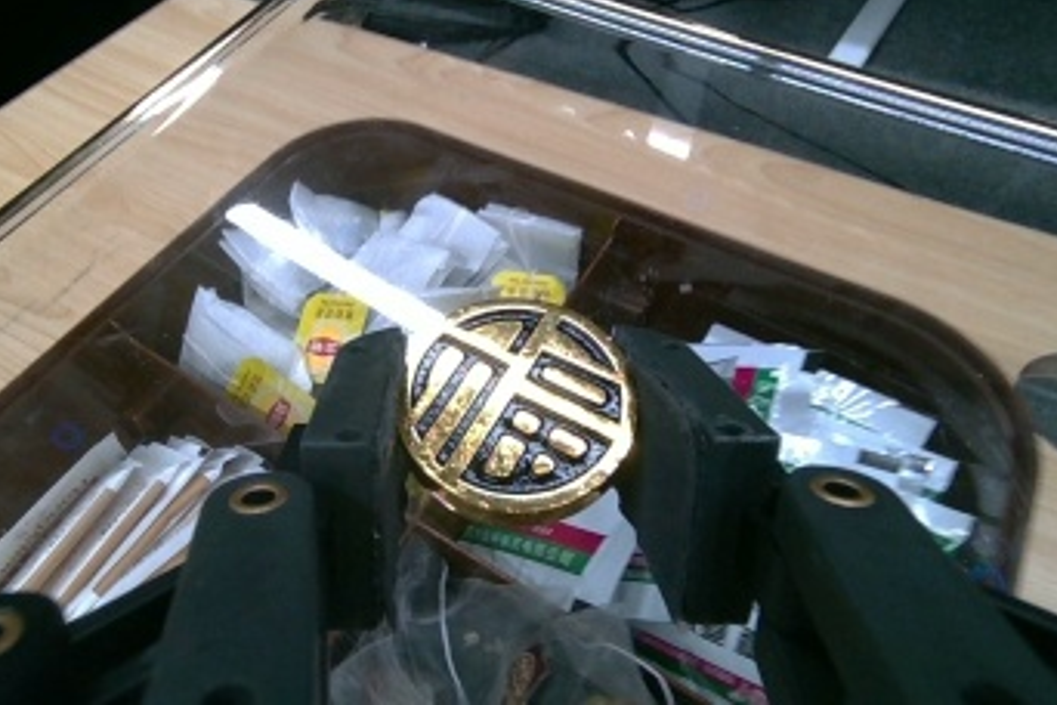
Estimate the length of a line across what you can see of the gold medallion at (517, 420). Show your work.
Actual span ≈ 3.1 cm
Opposite edges: (517, 301), (517, 521)
Apparent span = 521 - 301 = 220 px
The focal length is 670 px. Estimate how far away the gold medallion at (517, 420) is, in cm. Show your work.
Distance from the camera = focal length × actual span / apparent span = 670 × 3.1 / 220 = 9.4 cm
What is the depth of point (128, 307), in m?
0.22
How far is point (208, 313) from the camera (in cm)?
23.1
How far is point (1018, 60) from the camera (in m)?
1.36
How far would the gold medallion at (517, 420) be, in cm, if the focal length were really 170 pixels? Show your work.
Distance from the camera = focal length × actual span / apparent span = 170 × 3.1 / 220 = 2.4 cm
